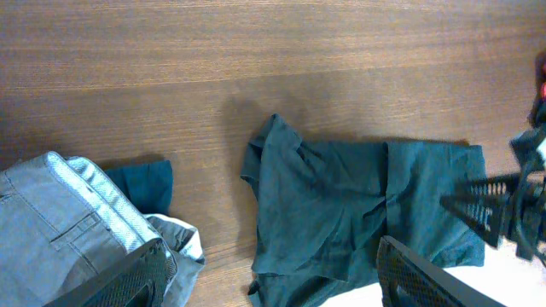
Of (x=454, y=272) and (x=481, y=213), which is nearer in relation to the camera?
(x=481, y=213)

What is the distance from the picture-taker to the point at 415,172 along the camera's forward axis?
47.1 cm

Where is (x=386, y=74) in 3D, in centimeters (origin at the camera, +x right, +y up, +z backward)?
(20.6, 14.5, -50.3)

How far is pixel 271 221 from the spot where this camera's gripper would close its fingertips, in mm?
306

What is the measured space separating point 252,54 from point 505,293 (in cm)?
65.3

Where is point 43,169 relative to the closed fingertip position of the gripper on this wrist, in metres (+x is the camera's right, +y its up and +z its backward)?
(-0.216, 0.019, -0.163)

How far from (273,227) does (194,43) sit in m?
0.296

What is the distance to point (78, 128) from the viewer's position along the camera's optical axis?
36.2 centimetres

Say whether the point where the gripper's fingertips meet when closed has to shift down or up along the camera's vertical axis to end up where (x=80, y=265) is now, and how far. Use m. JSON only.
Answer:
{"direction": "down", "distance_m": 0.082}

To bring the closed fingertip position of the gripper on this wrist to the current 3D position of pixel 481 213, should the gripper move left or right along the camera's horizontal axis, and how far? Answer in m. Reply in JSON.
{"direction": "right", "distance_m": 0.245}

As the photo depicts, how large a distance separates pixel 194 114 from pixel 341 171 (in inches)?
9.55

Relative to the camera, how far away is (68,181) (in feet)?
0.926

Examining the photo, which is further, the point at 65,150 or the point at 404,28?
the point at 404,28

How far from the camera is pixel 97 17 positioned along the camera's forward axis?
1.251ft

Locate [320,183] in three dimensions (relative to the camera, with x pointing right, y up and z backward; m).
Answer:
(0.071, -0.046, -0.427)

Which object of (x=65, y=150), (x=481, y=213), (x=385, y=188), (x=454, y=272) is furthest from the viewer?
(x=454, y=272)

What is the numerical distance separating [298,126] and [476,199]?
25.5 cm

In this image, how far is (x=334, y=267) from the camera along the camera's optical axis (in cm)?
41.4

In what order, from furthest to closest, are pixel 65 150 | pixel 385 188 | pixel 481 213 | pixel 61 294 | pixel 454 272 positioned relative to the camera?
pixel 454 272 → pixel 385 188 → pixel 65 150 → pixel 481 213 → pixel 61 294

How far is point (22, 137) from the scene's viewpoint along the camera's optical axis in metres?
0.345

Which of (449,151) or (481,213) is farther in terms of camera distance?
(449,151)

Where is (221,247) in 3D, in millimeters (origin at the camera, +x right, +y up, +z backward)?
(-76, -135, -399)

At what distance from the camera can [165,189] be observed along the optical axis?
1.218 ft

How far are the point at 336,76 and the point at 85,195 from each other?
1.310 ft

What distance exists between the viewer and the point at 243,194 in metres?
0.414

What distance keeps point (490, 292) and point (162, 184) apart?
0.622 meters

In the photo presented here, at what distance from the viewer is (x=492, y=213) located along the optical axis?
30.9 centimetres
